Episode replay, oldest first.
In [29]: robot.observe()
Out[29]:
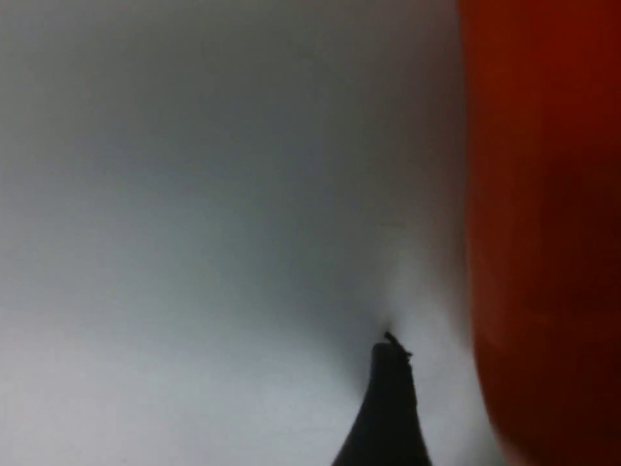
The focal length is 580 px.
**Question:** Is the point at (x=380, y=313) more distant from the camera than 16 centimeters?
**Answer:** Nope

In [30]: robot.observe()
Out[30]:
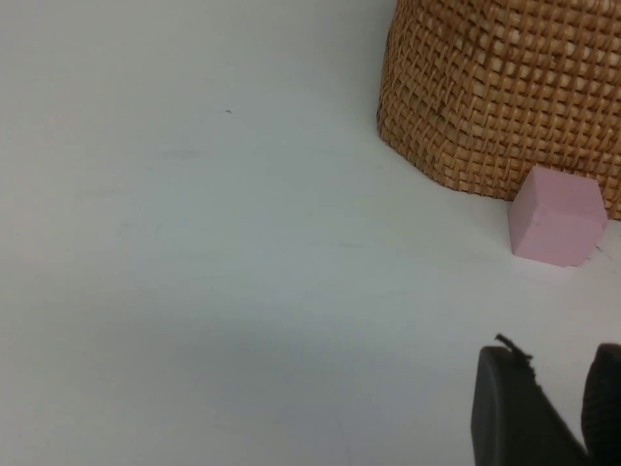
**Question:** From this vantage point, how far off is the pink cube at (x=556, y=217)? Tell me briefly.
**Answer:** 28.5 centimeters, roughly.

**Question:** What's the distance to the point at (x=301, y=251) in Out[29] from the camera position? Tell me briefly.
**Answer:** Roughly 11.8 centimeters.

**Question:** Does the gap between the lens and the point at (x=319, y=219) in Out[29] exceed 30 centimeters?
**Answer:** Nope

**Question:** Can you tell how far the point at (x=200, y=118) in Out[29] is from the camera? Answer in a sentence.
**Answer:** That's 11.3 centimeters.

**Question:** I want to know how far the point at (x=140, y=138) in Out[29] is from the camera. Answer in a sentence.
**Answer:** The depth is 11.4 centimeters.

